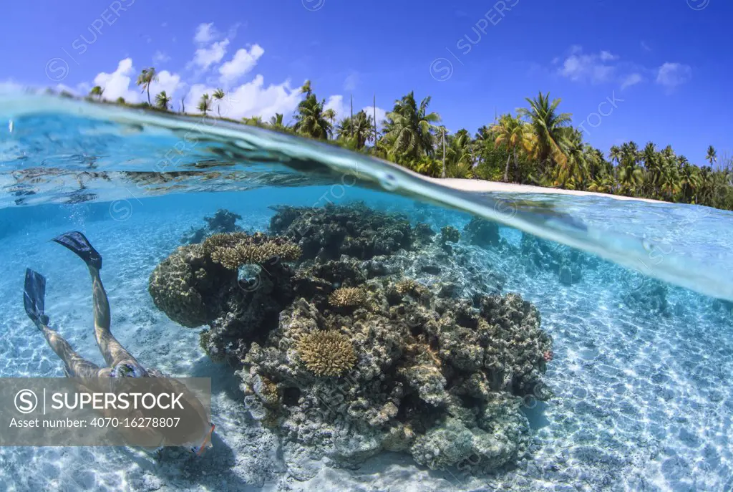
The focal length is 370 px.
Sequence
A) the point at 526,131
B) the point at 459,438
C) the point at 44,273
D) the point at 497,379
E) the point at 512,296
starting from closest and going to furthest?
the point at 459,438 → the point at 497,379 → the point at 512,296 → the point at 44,273 → the point at 526,131

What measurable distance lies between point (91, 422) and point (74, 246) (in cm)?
538

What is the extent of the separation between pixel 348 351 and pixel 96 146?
354 inches

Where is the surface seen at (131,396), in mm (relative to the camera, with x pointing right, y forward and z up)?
(-4179, 6660, -2671)

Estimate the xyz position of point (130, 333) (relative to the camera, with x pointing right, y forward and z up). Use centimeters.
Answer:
(-646, 1027, -239)

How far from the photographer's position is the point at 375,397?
6.45m

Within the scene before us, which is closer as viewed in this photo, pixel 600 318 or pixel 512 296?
pixel 512 296

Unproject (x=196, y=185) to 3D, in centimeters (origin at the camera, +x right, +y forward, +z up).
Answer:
(-730, 1609, 258)

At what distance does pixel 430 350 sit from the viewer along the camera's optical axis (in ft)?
24.0

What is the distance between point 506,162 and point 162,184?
23.9 meters

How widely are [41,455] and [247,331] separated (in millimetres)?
4200

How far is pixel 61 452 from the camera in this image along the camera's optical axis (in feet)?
22.6

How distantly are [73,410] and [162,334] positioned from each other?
252 centimetres

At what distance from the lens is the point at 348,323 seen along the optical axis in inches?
301

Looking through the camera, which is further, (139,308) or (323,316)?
(139,308)

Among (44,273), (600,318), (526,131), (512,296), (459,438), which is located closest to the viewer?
(459,438)

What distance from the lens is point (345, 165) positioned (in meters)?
11.3

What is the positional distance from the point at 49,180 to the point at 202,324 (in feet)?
33.7

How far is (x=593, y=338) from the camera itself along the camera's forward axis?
981 centimetres

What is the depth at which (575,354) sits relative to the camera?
920 cm

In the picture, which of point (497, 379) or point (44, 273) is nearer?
point (497, 379)

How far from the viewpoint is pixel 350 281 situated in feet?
29.2

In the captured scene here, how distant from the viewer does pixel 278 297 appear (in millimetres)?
8336
